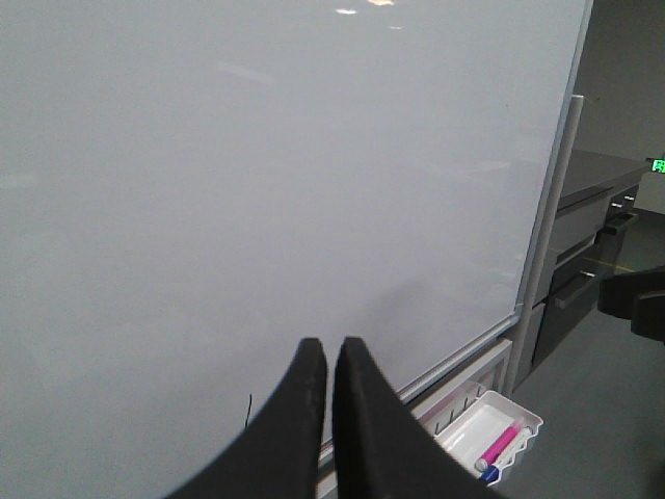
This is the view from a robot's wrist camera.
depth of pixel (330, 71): 31.9 cm
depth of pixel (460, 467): 6.9 cm
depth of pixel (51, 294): 22.4 cm
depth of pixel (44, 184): 21.0 cm
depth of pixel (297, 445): 7.3 cm
